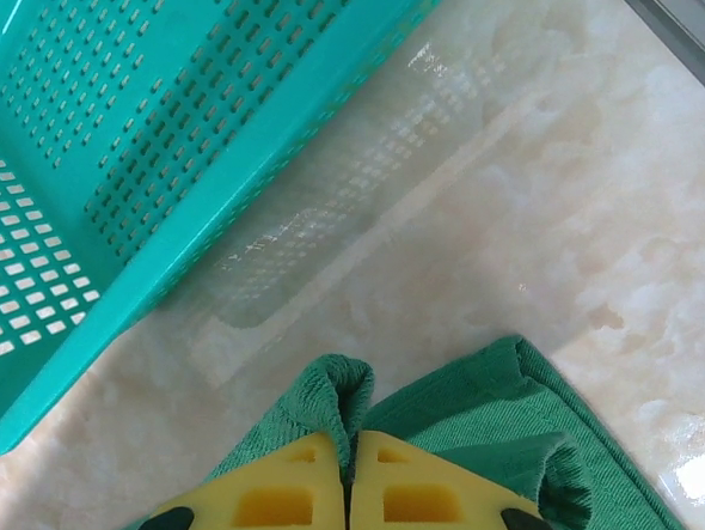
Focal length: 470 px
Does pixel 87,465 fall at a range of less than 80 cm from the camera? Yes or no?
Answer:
yes
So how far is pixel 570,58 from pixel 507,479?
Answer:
16.8 cm
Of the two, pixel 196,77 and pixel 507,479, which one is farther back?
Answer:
pixel 196,77
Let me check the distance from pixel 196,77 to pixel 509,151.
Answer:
16.7 cm
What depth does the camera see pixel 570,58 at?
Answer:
19.3 cm
